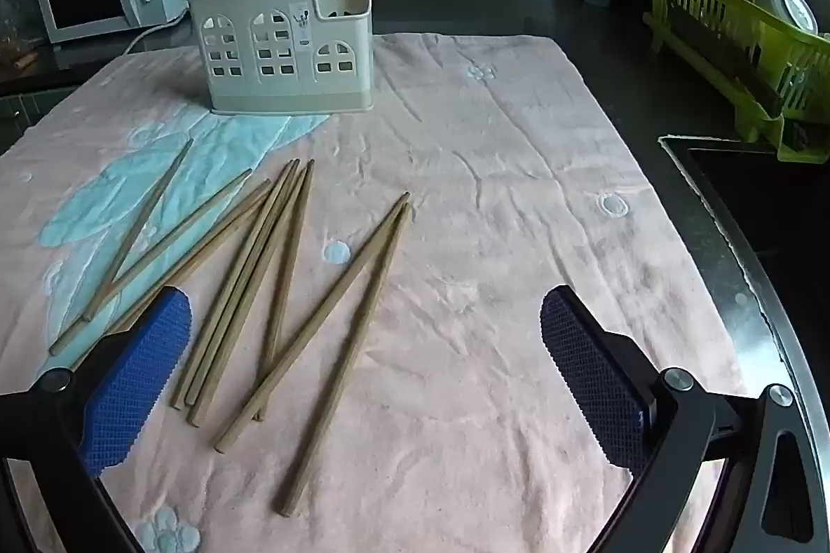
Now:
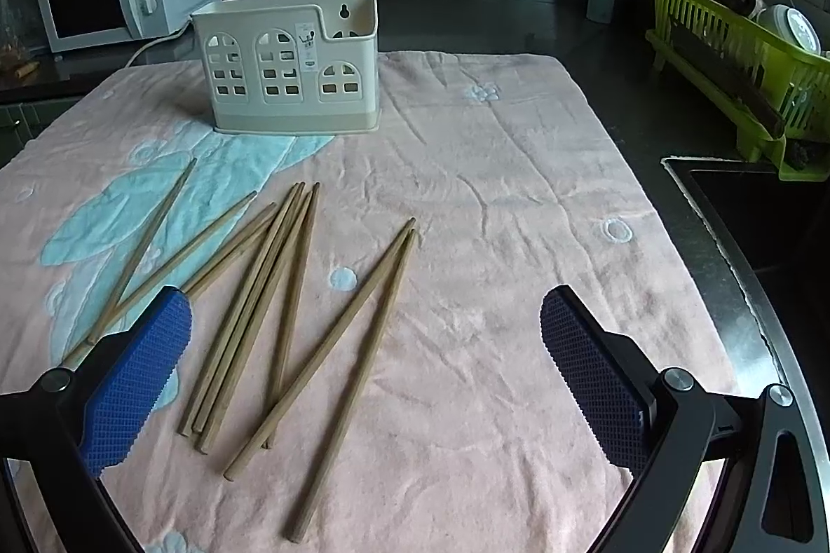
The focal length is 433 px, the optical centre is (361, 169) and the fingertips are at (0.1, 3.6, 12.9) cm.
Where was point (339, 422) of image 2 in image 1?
[331, 395]
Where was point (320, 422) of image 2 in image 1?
[312, 395]
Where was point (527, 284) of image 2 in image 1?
[522, 255]
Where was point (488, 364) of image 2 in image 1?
[483, 335]
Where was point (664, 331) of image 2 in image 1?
[662, 304]
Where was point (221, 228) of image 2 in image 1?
[216, 205]
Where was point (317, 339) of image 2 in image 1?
[310, 312]
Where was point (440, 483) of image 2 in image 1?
[433, 455]
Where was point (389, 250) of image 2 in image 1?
[383, 223]
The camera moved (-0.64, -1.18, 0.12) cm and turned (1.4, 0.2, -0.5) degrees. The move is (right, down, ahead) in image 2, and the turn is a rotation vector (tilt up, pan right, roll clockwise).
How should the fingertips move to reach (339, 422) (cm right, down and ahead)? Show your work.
Same point in image 1: (331, 395)
Lens distortion: too large to triangulate
Estimated depth ≈ 21.0 cm
Right of the camera ≈ -1.2 cm
Down from the camera ≈ 14.0 cm
From the fingertips = (right, down, depth) − fingertips = (-1.2, 14.0, 21.0) − (0.1, 3.6, 12.9) = (-1.3, 10.4, 8.1) cm
Would the fingertips close on that exact spot? no
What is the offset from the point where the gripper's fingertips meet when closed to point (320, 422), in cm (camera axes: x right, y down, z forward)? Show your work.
Same point in image 1: (312, 395)
Lens distortion: too large to triangulate
Estimated depth ≈ 21.4 cm
Right of the camera ≈ -2.3 cm
Down from the camera ≈ 14.3 cm
From the fingertips = (right, down, depth) − fingertips = (-2.3, 14.3, 21.4) − (0.1, 3.6, 12.9) = (-2.4, 10.7, 8.5) cm
Would the fingertips close on that exact spot? no
